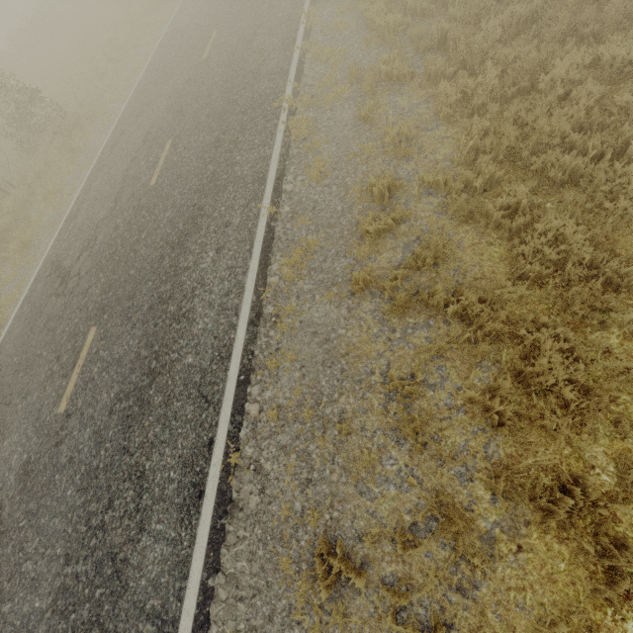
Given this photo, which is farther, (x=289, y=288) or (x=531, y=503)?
(x=289, y=288)

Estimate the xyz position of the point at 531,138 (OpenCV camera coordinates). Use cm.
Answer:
(317, -262, 467)

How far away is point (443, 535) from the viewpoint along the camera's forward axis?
3189 millimetres

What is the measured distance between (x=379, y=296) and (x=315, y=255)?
1.53 m

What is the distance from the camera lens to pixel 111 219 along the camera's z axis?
8445 millimetres

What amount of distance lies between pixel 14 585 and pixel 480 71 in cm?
1200

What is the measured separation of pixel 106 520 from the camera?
4.74 metres

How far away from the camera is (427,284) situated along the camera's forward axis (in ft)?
15.8

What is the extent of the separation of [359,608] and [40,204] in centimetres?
1464

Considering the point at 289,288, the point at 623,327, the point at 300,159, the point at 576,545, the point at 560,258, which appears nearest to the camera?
the point at 576,545

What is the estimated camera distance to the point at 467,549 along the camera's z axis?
3168 millimetres

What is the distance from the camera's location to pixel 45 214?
35.1ft

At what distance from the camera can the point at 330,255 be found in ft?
18.6

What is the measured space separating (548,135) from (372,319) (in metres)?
3.95

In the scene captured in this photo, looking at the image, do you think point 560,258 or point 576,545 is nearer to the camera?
point 576,545

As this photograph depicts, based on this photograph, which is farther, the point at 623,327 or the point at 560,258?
the point at 560,258

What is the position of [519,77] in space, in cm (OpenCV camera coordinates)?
(365, -429, 569)

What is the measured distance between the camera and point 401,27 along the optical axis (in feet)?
23.9

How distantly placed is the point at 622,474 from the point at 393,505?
2.31 meters

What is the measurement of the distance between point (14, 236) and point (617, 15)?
53.3 feet

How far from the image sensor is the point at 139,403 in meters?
5.46

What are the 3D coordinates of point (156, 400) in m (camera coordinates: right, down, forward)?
(-2.72, 1.42, 5.38)

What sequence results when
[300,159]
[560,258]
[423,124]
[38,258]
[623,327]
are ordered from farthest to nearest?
[38,258] > [300,159] > [423,124] > [560,258] > [623,327]
